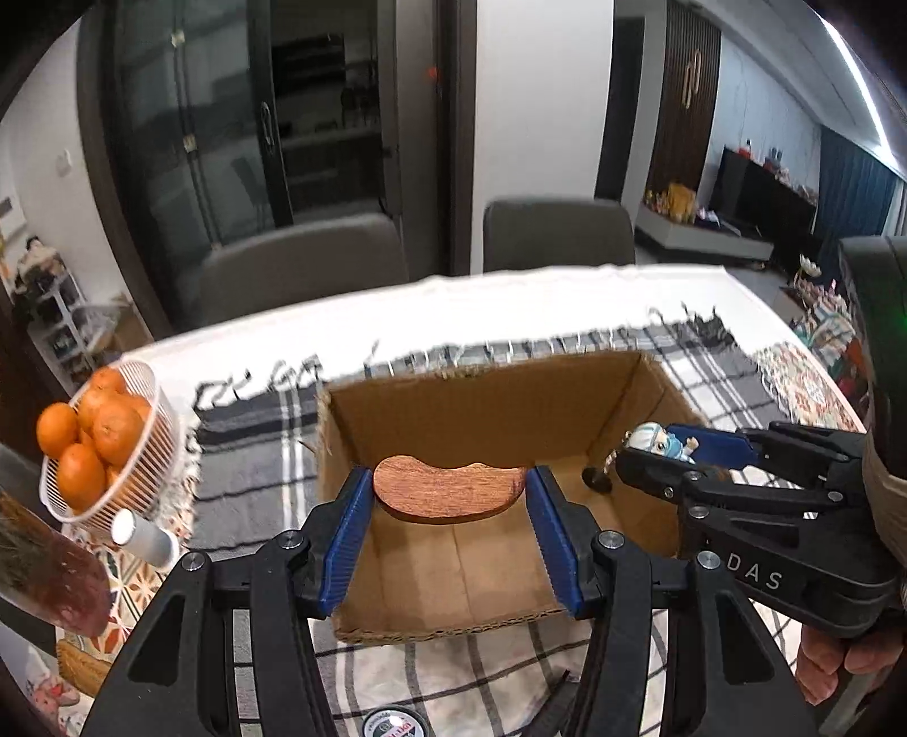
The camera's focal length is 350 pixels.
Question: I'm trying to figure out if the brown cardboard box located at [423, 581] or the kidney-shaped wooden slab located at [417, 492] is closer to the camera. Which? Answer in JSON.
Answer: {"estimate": "kidney-shaped wooden slab"}

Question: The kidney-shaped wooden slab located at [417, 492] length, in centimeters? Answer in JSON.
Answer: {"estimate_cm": 5.0}

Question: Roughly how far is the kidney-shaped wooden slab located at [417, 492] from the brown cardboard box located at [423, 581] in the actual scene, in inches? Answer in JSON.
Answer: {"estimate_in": 7.2}

